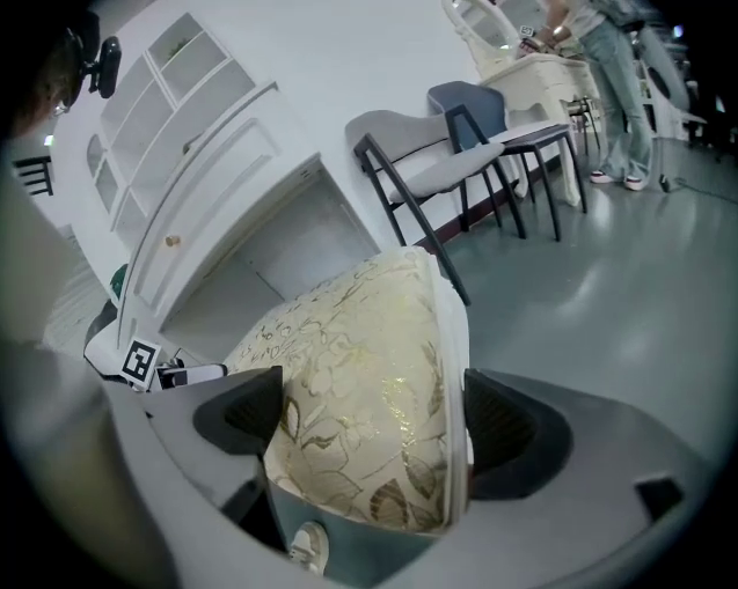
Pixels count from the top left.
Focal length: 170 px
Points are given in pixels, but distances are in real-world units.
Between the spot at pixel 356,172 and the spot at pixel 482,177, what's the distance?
Approximately 767 mm.
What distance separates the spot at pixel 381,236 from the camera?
Approximately 325 mm.
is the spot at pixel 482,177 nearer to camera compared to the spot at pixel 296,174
Nope.
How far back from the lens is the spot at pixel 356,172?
Approximately 731 mm.
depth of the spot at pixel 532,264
Approximately 531 mm.
